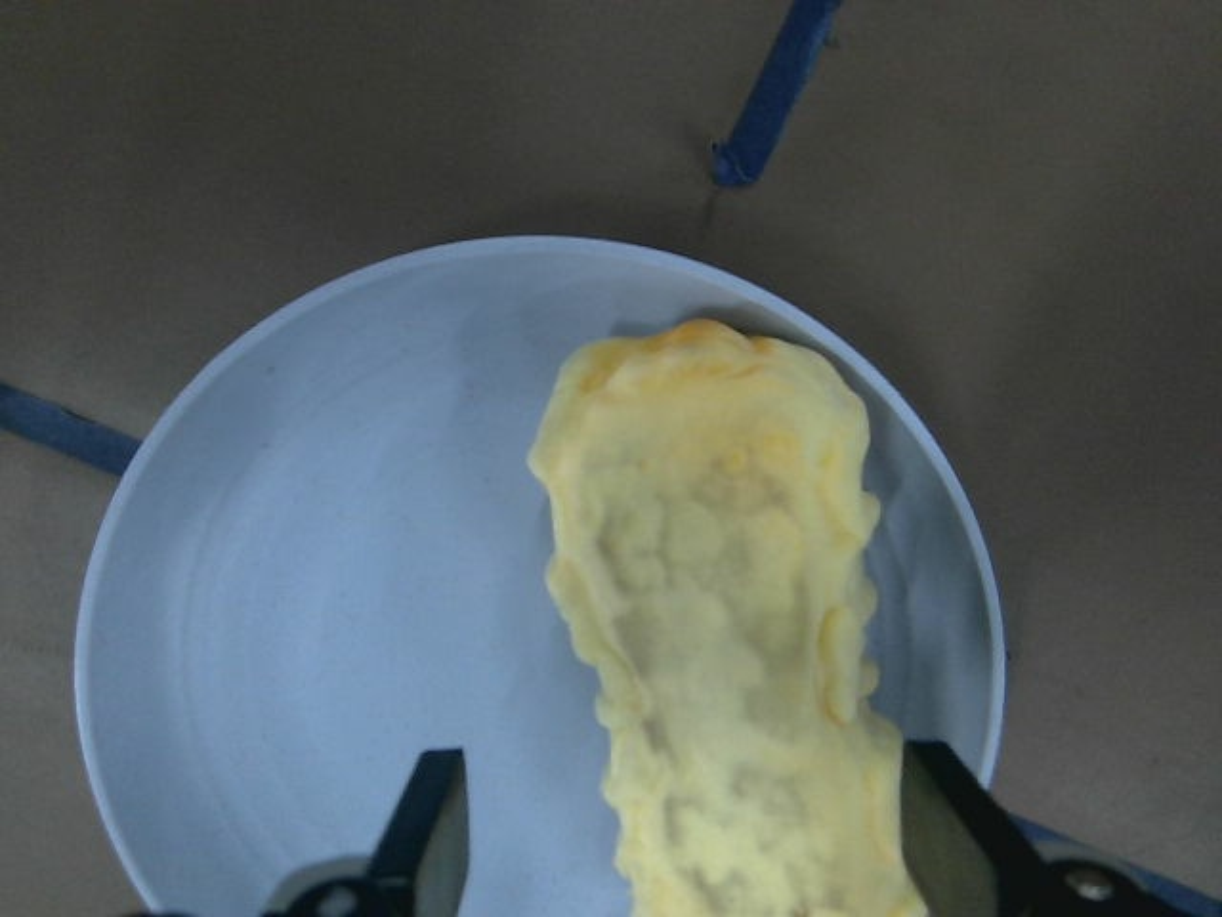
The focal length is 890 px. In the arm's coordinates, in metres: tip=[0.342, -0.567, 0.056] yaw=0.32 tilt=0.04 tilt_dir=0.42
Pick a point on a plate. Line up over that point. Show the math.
Plate: pixel (316, 606)
Where the gripper would land: (673, 750)
Error right in the image ≈ -0.080 m
Error up in the image ≈ 0.020 m
Image right, in the arm's axes = (cos(yaw), sin(yaw)) = (cos(0.32), sin(0.32)) = (0.949, 0.315)
Image up, in the arm's axes = (-sin(yaw), cos(yaw)) = (-0.315, 0.949)
Move = error right × image right + error up × image up = -0.080 × (0.949, 0.315) + 0.020 × (-0.315, 0.949) = (-0.082, -0.006) m
Goal = tip + move = (0.342, -0.567) + (-0.082, -0.006) = (0.260, -0.573) m
Distance to move = √((-0.082)² + (-0.006)²) = 0.082 m
Lined up before moving (within 0.02 m)? 0.082 ≥ 0.02, so no
